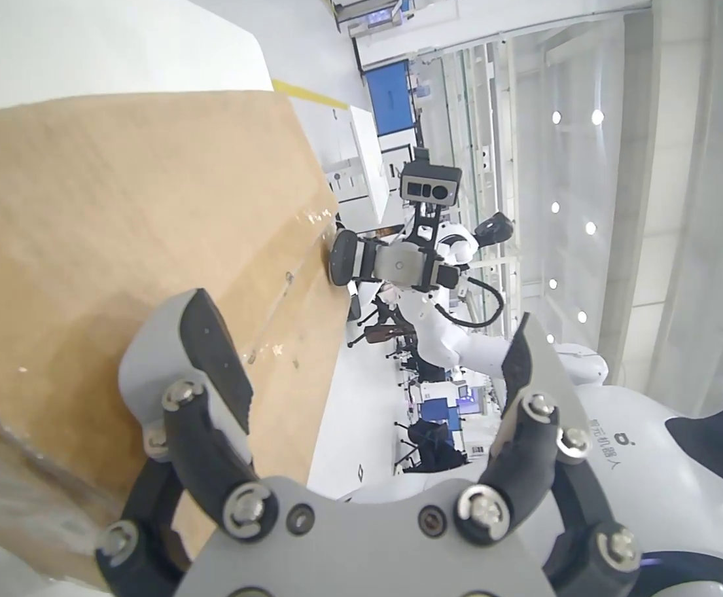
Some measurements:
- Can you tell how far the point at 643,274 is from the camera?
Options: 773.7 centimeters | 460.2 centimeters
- 460.2 centimeters
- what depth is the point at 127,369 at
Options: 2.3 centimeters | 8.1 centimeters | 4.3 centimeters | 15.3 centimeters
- 8.1 centimeters
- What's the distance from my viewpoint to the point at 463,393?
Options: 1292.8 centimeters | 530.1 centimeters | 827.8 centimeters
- 530.1 centimeters
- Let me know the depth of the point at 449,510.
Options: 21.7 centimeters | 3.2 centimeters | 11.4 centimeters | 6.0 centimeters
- 6.0 centimeters
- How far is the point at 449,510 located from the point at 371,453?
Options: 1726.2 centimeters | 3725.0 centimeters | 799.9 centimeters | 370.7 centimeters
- 370.7 centimeters
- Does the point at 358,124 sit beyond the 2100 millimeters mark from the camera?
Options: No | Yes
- No
